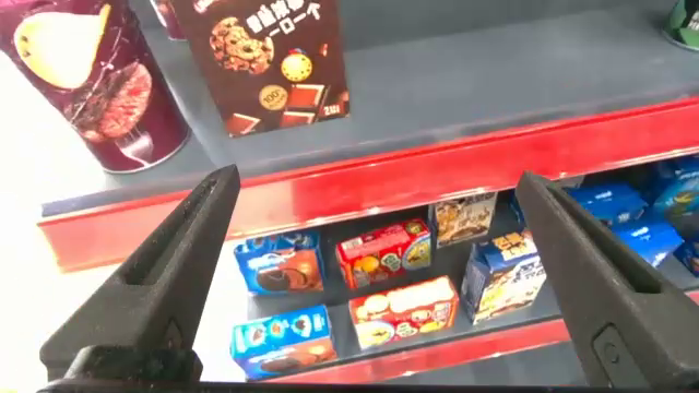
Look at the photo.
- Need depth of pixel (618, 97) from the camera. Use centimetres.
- Around 24.2 cm.
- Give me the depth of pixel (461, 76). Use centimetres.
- Estimated at 28.2 cm.
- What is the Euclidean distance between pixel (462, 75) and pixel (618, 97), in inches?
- ~4.2 in
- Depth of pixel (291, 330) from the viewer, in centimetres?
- Close to 47.7 cm.
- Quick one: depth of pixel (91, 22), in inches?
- Close to 7.0 in.
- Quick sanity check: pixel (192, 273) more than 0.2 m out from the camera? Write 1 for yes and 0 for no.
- 0
